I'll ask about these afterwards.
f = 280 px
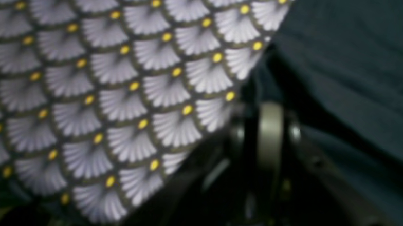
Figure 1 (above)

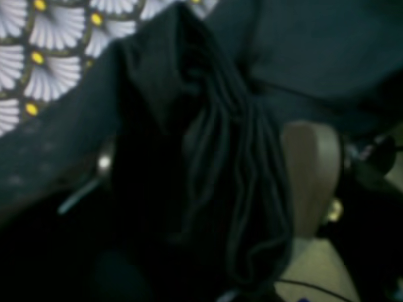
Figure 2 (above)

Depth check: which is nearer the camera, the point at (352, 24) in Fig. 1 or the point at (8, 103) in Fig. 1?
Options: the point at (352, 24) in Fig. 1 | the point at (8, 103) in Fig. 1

the point at (352, 24) in Fig. 1

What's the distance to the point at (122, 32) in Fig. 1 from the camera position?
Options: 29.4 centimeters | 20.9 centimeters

20.9 centimeters

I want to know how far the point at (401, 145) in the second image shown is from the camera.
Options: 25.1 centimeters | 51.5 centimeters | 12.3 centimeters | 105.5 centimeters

105.5 centimeters

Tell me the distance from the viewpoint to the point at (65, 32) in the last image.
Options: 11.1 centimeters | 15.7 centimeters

15.7 centimeters

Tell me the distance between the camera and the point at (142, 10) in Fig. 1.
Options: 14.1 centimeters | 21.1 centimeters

21.1 centimeters

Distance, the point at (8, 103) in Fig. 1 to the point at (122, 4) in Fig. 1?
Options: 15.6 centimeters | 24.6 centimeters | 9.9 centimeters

9.9 centimeters

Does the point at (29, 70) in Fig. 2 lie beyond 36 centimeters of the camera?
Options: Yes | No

No

